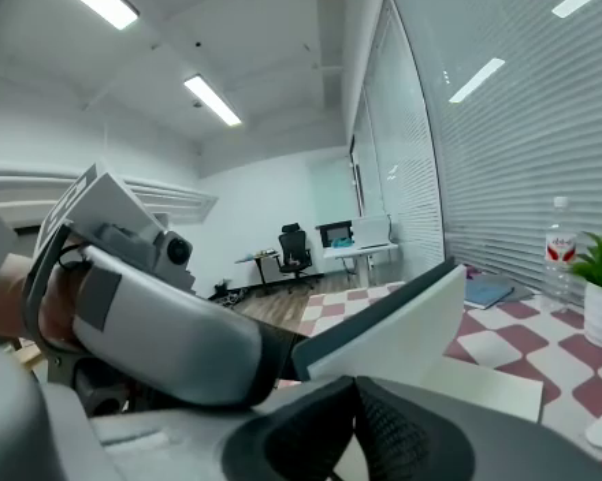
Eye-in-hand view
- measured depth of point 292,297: 10.9 ft
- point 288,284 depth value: 13.2 ft
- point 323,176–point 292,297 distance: 7.5 ft
